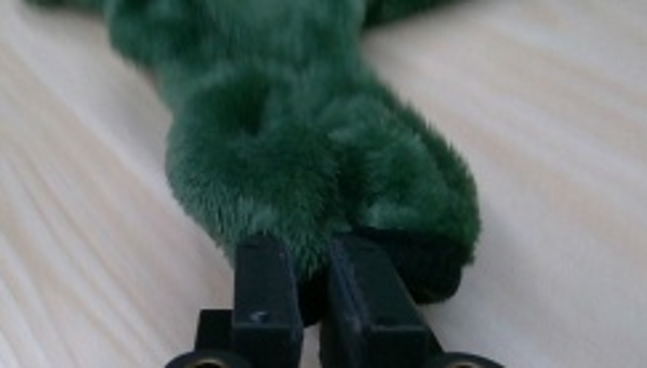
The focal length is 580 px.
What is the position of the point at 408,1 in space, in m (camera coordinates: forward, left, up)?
(0.200, -0.027, 0.059)

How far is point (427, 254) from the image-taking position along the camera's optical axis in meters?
0.104

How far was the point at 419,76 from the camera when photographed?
7.30 inches

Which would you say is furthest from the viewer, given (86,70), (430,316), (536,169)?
(86,70)

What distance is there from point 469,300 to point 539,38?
94 millimetres

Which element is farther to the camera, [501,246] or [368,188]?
[501,246]

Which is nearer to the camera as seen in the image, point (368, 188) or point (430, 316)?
point (368, 188)

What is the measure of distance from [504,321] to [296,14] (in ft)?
0.338

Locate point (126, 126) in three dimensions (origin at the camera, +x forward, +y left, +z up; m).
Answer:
(0.176, 0.061, 0.018)

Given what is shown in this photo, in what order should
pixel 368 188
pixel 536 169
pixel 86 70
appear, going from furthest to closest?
pixel 86 70 > pixel 536 169 > pixel 368 188

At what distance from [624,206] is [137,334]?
127 mm

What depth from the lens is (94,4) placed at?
0.671 ft

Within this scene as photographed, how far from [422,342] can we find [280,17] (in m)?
0.127

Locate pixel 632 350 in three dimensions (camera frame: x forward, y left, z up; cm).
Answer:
(13.5, -6.8, -3.7)

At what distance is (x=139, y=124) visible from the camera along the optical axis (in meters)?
0.176

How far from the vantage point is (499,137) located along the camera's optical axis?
6.72 inches

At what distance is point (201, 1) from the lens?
0.557ft

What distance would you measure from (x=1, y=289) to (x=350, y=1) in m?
0.132

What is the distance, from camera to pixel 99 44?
198 millimetres

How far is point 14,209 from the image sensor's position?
0.158m

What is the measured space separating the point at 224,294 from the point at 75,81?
0.317 feet

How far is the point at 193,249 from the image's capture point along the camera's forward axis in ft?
0.492
